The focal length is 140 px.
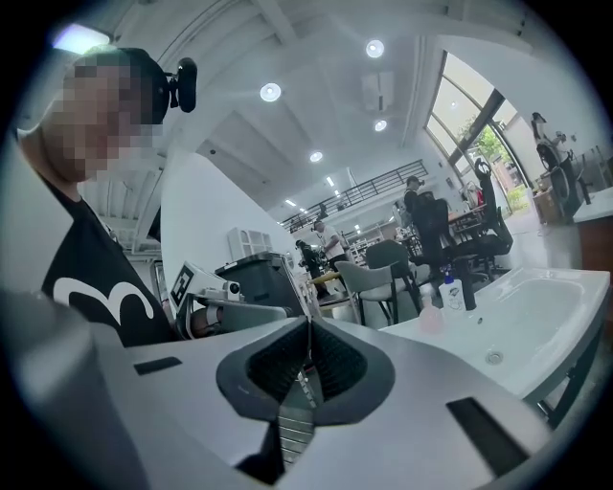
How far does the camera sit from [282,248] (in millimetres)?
4010

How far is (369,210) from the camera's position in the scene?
5666 millimetres

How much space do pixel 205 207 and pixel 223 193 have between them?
0.703 meters

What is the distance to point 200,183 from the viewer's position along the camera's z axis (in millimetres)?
2135

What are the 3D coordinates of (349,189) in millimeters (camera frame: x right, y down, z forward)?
(1966, -2737, 6537)

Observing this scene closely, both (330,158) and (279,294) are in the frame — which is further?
(330,158)

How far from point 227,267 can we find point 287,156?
19.818 ft

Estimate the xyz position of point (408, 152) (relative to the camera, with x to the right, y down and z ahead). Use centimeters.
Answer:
(461.2, -429.8, 517.6)

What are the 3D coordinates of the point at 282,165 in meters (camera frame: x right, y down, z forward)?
(-1.160, -3.606, 5.895)

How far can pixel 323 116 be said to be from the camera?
413.9 centimetres

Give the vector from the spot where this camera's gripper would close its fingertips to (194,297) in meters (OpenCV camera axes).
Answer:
(-0.164, 0.025, 0.073)

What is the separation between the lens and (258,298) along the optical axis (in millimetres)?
1041

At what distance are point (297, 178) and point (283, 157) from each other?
47.26 inches

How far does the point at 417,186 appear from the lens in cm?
180.6

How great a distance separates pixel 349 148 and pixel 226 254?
6.265 m

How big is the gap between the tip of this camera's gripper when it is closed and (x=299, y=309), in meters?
1.286

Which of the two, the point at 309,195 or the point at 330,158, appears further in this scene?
the point at 309,195

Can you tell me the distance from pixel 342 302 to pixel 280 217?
672.3 cm

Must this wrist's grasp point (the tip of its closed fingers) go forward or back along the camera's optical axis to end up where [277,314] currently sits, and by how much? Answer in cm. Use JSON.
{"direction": "forward", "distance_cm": 4.0}

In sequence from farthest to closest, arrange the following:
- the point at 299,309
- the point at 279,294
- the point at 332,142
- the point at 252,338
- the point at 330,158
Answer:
the point at 330,158 → the point at 332,142 → the point at 299,309 → the point at 279,294 → the point at 252,338

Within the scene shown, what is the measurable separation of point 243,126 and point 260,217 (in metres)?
3.509

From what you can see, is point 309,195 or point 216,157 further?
point 309,195

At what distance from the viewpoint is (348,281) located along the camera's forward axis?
1115 millimetres

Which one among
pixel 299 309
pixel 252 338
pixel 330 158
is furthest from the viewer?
pixel 330 158

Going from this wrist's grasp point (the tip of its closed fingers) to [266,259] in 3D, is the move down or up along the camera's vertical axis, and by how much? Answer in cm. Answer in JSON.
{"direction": "down", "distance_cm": 6.0}

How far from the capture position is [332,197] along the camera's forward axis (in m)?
6.542

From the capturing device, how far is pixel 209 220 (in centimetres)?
214.6
